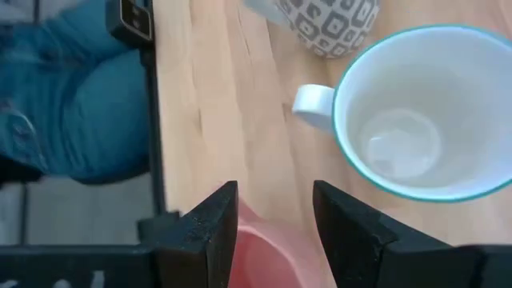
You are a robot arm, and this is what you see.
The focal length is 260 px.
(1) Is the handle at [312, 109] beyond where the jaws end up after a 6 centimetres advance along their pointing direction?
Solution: No.
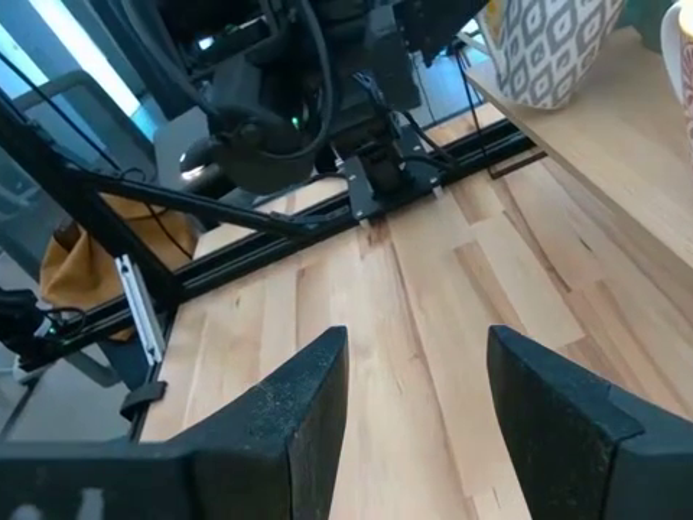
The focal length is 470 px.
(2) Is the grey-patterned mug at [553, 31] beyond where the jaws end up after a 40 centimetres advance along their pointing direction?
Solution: No.
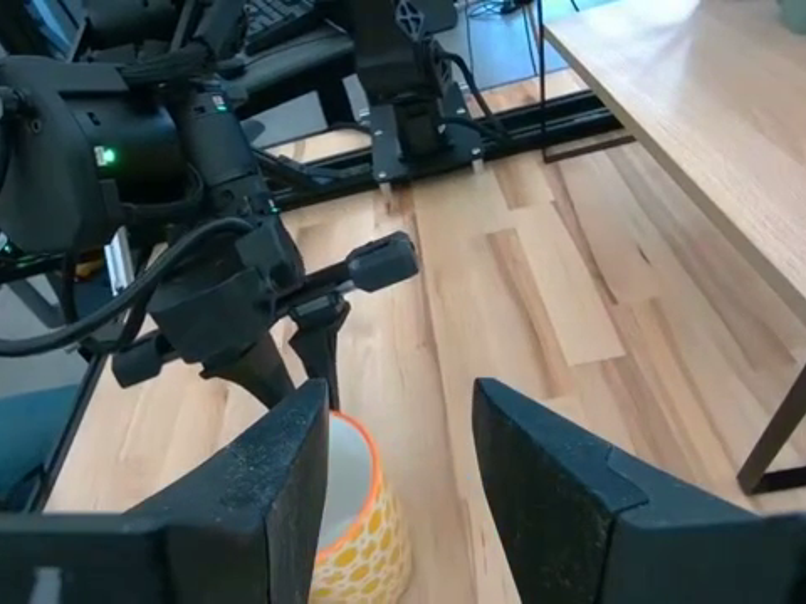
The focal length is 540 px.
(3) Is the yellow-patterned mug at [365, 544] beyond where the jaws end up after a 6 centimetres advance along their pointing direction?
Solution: Yes.
